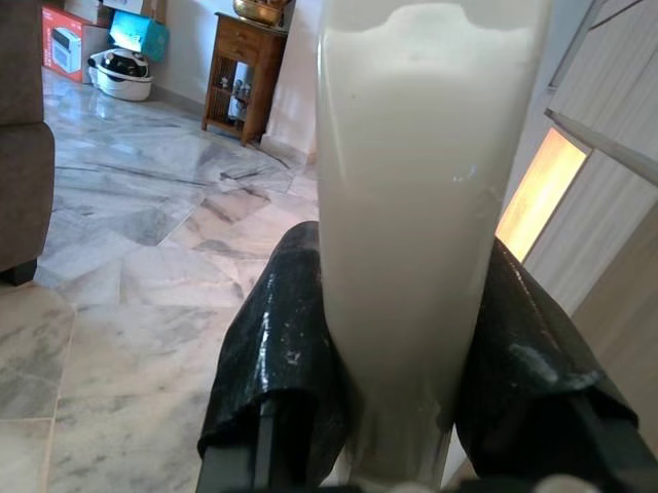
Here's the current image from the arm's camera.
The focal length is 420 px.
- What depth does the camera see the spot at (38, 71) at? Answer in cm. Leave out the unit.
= 91
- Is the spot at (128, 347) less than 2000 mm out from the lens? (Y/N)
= Y
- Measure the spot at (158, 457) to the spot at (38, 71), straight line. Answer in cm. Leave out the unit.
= 86
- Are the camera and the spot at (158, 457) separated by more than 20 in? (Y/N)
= Y
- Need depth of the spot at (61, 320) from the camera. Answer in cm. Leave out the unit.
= 107
